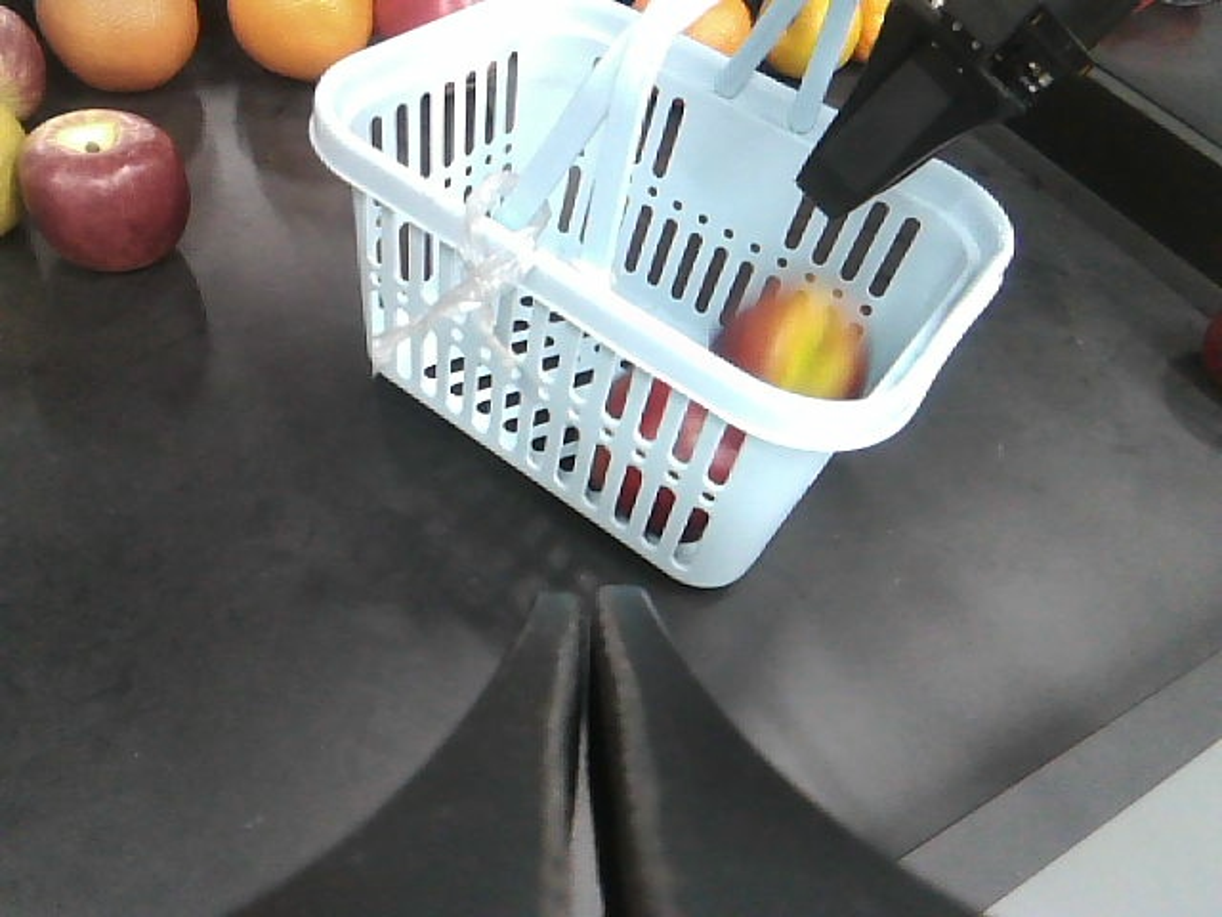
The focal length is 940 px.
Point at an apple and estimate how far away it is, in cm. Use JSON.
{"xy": [104, 176], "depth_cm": 47.4}
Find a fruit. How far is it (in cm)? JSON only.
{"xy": [795, 339], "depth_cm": 44.0}
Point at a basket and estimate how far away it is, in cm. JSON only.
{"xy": [583, 291], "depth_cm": 33.7}
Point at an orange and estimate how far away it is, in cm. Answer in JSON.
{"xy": [125, 46], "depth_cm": 58.4}
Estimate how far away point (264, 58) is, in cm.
63.7
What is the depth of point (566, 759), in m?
0.08
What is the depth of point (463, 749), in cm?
8.0
